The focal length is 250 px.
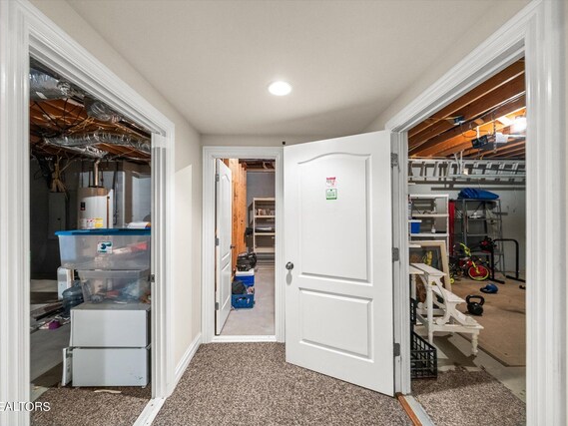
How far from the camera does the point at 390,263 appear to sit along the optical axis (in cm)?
189

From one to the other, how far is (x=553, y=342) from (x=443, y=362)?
6.65 feet

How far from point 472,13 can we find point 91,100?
2.29 metres

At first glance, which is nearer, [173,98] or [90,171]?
[173,98]

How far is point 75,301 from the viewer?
10.2 ft

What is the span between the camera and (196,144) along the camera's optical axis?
2.55 m

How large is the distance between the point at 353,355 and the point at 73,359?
2.28 metres

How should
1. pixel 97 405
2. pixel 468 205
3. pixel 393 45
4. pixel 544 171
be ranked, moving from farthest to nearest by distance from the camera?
1. pixel 468 205
2. pixel 97 405
3. pixel 393 45
4. pixel 544 171

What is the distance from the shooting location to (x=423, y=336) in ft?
9.58

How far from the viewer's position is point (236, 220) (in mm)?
4733

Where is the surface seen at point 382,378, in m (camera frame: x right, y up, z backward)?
(0.76, -1.28, -1.92)

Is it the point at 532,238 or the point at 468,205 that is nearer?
the point at 532,238

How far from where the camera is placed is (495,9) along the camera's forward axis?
1063mm

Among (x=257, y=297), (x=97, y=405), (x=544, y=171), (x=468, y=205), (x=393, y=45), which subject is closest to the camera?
(x=544, y=171)

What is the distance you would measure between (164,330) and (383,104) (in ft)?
8.14

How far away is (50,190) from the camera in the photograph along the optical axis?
4.68m

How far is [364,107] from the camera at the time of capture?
6.82ft

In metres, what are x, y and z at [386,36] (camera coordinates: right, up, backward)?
(0.51, 0.88, -1.23)

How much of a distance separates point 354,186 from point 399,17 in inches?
44.5

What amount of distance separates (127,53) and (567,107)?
1.92 m

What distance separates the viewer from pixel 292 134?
8.98 feet

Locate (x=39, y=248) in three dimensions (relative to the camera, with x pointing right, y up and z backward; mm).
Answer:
(-5072, -742, -4989)
